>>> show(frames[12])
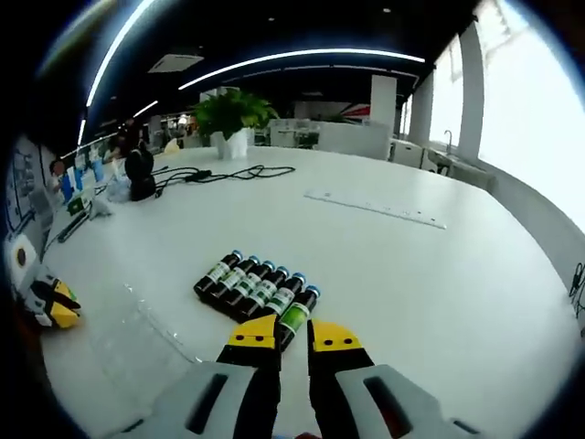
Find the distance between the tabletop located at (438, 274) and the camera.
about 202 mm

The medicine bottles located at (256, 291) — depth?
about 167 mm

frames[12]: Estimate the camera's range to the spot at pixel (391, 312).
about 163 mm

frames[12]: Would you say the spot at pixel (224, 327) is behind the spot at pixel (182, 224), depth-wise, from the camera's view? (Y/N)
N

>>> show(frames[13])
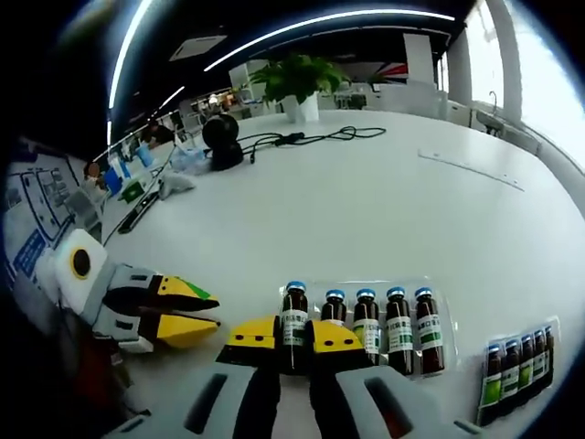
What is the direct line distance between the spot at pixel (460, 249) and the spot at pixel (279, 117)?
about 1100 mm

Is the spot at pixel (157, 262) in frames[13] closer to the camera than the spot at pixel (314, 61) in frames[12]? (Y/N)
Y

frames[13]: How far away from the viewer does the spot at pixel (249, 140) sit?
about 657 mm

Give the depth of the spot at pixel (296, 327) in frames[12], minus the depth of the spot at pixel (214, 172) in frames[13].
-314 mm

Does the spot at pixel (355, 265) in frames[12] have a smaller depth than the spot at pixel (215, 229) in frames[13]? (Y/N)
Y

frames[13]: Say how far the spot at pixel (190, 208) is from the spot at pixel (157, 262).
about 136 mm

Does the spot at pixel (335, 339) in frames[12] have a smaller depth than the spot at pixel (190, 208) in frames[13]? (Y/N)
Y

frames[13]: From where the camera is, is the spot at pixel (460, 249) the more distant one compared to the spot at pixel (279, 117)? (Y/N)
N

